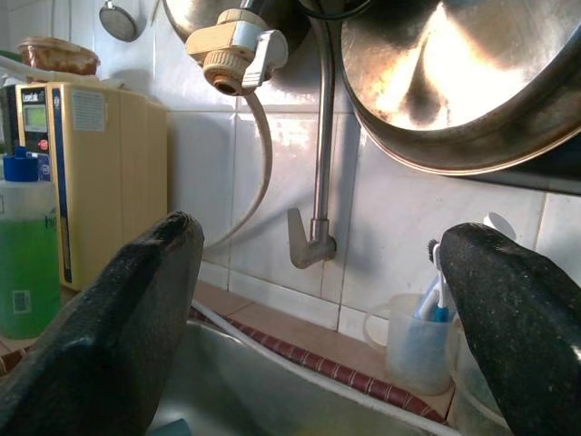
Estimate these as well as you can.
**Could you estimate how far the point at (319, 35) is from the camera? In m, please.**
0.389

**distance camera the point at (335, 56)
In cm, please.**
41.7

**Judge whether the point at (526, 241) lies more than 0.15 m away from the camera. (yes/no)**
Yes.

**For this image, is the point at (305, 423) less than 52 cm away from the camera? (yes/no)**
Yes.

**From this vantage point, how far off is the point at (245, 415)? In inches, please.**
17.9

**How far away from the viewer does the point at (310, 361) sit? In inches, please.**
15.9

